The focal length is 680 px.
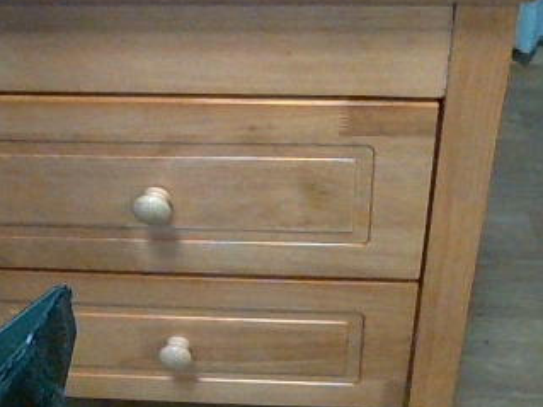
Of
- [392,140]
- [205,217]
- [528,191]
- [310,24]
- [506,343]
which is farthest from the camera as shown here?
[528,191]

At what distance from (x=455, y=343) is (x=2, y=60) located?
37.9 centimetres

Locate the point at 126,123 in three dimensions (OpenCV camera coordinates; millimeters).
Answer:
(-92, -51, 429)

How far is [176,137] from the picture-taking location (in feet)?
1.419

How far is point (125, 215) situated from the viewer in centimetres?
47.3

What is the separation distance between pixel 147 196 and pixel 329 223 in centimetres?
12.3

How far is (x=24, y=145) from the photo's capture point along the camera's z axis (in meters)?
0.446

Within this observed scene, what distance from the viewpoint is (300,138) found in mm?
426

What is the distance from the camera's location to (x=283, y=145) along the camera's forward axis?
1.413 feet

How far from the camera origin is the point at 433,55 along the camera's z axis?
1.272 ft

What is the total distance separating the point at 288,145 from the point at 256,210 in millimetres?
56

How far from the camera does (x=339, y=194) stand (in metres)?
0.450

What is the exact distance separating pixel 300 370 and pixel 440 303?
130mm

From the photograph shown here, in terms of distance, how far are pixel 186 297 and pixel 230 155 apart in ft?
0.435

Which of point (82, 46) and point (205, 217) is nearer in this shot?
point (82, 46)

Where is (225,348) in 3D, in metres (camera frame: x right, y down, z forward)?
(-0.036, 0.114, 0.547)

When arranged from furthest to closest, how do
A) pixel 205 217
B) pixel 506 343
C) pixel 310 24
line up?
pixel 506 343
pixel 205 217
pixel 310 24

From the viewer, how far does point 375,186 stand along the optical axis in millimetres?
442

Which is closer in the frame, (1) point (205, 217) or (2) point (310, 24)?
(2) point (310, 24)

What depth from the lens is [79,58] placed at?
40.7 cm

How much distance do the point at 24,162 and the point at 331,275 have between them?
22.5cm

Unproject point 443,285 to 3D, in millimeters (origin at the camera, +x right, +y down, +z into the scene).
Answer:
(124, 58, 491)

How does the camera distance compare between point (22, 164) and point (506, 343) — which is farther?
point (506, 343)
